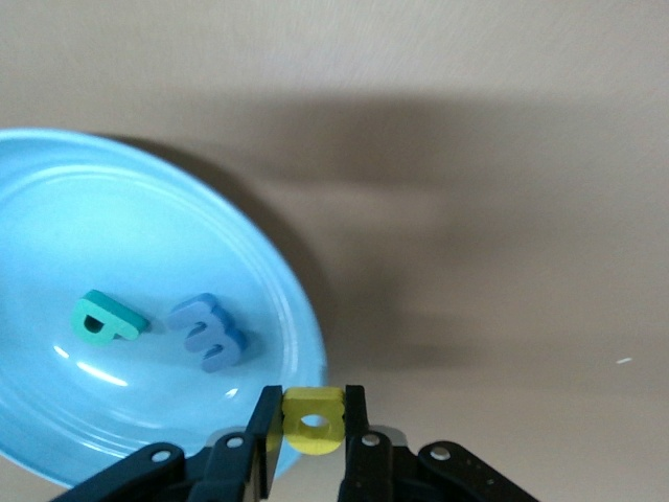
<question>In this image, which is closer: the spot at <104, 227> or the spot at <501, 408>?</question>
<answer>the spot at <104, 227></answer>
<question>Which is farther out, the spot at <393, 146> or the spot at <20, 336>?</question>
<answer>the spot at <20, 336></answer>
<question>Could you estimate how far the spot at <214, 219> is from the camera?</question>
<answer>0.165 metres</answer>
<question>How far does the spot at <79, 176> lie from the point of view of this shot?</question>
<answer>0.162 metres</answer>
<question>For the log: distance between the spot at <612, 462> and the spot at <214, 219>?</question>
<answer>0.243 metres</answer>
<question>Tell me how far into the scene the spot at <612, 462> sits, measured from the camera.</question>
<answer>0.219 metres</answer>
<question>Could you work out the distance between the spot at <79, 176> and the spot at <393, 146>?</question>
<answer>0.127 metres</answer>
